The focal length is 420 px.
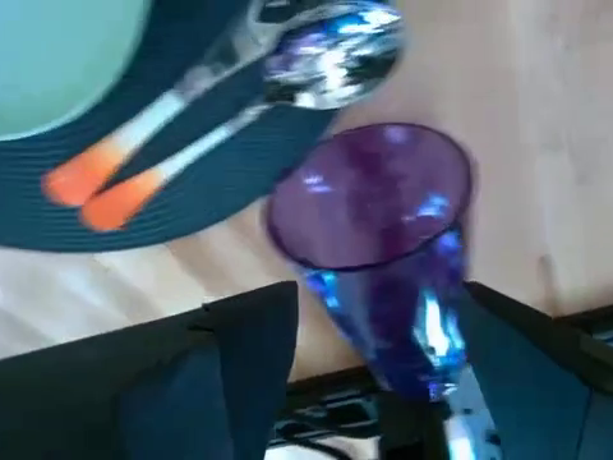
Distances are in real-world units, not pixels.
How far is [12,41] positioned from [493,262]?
10.86 inches

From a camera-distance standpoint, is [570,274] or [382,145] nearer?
[382,145]

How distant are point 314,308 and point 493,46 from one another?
20.6 centimetres

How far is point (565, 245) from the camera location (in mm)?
247

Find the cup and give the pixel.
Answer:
[378,243]

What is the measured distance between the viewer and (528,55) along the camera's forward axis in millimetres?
176

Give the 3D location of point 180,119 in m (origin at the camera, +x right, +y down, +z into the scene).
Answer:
(-0.061, -0.054, 0.209)

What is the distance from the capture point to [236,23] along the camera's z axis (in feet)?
0.580

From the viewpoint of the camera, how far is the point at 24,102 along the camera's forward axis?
0.649 ft

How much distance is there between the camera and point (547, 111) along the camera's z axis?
0.192 meters

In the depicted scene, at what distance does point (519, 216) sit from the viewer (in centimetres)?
23.5

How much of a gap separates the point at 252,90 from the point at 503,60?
116mm

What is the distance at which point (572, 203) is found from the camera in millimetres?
226

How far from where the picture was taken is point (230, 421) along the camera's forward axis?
0.202ft

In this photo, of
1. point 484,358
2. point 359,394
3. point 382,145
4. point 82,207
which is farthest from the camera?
point 359,394

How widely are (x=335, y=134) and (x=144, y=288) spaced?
0.179m

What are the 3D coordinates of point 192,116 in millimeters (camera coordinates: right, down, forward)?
(-55, -55, 208)

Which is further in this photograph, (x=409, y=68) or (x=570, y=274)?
(x=570, y=274)
